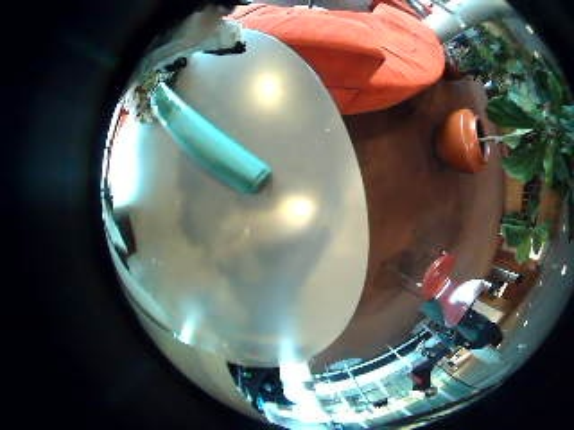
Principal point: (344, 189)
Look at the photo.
[INFO] pixel (361, 215) camera depth: 184mm
[INFO] depth of pixel (302, 201): 157mm
[INFO] dist pixel (460, 181) to pixel (361, 215): 2087mm
[INFO] pixel (379, 203) or pixel (429, 223) farther away: Pixel (429, 223)
[INFO] pixel (243, 190) distance to camera: 119mm
[INFO] depth to pixel (460, 181): 1520mm
[INFO] camera depth of pixel (400, 303): 1305mm
